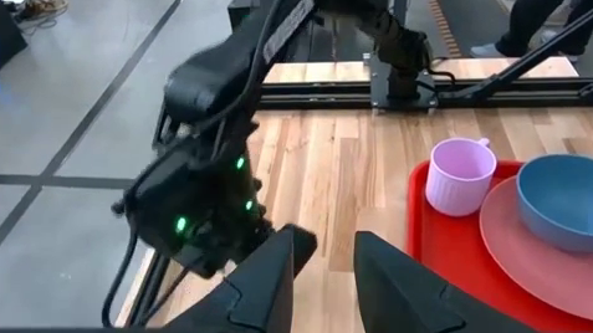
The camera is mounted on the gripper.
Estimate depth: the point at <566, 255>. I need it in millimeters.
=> 528 mm
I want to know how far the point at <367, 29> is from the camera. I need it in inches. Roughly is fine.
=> 22 in
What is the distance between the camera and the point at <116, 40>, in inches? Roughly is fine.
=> 127 in
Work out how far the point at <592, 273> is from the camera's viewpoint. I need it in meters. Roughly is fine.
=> 0.51 m
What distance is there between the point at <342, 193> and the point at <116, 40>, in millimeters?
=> 3145 mm
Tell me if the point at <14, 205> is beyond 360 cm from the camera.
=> no
